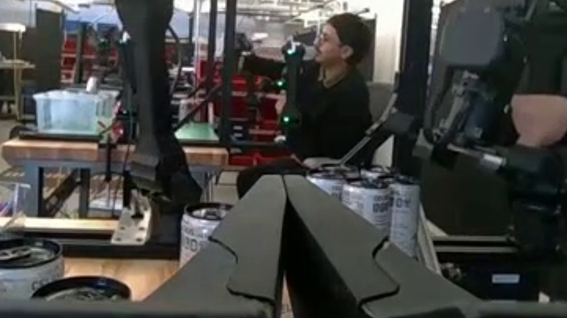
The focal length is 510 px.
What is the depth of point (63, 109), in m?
2.10
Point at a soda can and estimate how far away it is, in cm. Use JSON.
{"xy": [19, 263], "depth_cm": 32.7}
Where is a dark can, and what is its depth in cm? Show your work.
Position in the image: (68, 287)
Edges: (43, 288), (128, 288)
Span in the image = 128 - 43 = 85 px
Physical span ≈ 4.9 cm
Depth = focal length * physical span / span in the image = 510 * 4.9 / 85 = 29.4 cm
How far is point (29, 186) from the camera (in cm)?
183.1
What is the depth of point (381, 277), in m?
0.06
